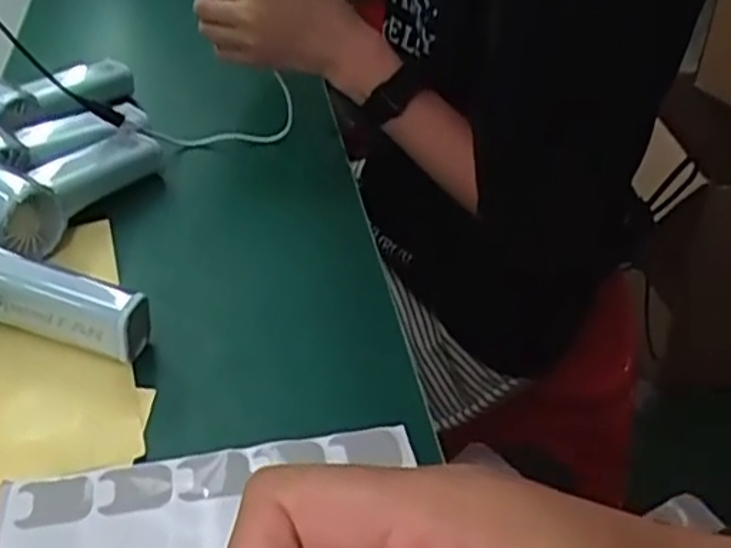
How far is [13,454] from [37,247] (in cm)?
16.1

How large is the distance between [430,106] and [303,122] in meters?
0.098

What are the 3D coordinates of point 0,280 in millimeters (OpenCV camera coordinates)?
(-206, 4, 444)

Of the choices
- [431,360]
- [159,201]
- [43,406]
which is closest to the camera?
[43,406]

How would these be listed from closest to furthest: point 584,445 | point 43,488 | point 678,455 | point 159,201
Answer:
point 43,488
point 159,201
point 584,445
point 678,455

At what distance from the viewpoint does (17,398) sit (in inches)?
17.03

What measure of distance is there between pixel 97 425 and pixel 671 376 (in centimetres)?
121.3

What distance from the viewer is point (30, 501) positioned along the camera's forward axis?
36.5cm

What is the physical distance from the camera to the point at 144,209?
2.069 feet

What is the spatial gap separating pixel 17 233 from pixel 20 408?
5.27 inches

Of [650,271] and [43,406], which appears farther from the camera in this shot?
[650,271]

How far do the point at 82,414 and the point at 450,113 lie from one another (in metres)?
0.335

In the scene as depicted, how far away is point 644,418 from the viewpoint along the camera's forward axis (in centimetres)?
120.6

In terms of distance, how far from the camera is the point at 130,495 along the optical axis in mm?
368

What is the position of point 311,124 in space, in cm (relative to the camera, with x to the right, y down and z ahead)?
(-4.1, -11.4, 61.2)

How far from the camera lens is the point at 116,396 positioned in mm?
437

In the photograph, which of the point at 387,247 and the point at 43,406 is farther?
the point at 387,247

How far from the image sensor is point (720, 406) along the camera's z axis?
126.2 cm

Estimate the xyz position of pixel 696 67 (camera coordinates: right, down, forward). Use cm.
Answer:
(65.7, -41.1, 162.7)

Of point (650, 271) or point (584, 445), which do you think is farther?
point (650, 271)

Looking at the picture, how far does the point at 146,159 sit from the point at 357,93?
162 mm

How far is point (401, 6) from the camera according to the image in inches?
27.52

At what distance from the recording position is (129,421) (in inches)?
16.69
